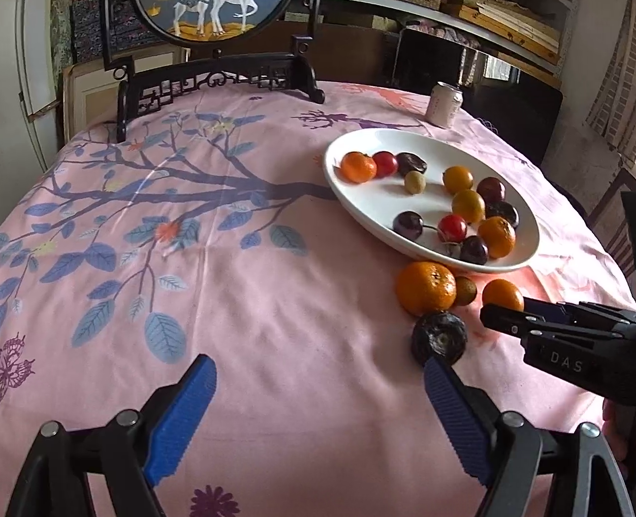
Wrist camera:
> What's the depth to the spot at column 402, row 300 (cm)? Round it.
21 cm, roughly.
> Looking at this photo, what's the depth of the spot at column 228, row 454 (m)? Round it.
Looks like 0.14 m.
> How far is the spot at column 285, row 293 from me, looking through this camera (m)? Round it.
Its depth is about 0.22 m.
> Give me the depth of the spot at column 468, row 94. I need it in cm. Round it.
Somewhere near 212 cm.
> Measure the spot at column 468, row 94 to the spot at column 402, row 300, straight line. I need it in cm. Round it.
Looks like 271 cm.
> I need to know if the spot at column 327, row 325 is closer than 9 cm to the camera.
No
